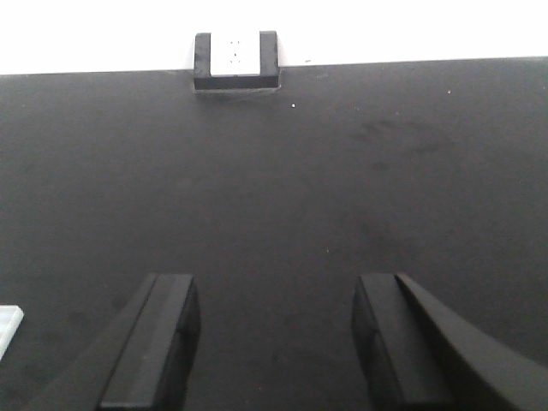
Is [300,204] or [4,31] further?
[4,31]

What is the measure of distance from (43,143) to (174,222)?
11.08 inches

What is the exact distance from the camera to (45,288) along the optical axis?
42.1 cm

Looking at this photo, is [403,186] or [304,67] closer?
[403,186]

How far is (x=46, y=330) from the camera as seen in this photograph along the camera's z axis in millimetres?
385

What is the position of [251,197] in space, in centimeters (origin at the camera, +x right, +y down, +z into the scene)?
(-2.8, 0.8, 51.5)

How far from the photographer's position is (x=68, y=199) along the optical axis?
524 millimetres

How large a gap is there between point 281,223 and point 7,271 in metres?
0.290

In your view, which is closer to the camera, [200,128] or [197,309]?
[197,309]

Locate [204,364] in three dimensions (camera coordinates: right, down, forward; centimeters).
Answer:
(-5.9, 14.4, 35.4)

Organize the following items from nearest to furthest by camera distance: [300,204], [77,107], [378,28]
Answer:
[300,204] < [77,107] < [378,28]

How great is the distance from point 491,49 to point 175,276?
836 mm

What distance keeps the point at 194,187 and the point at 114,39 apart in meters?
0.400

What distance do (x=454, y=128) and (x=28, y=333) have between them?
1.887 feet

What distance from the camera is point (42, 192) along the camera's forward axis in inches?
21.11

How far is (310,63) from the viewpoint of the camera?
0.795 meters

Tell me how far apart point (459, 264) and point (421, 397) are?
0.384m

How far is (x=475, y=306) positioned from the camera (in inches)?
15.27

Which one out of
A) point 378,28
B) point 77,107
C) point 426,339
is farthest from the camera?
point 378,28

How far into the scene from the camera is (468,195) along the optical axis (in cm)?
50.3

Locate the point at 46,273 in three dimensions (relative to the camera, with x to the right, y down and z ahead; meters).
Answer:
(-0.232, 0.084, 0.435)

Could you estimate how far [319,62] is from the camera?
2.605 feet

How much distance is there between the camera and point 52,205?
0.517 metres
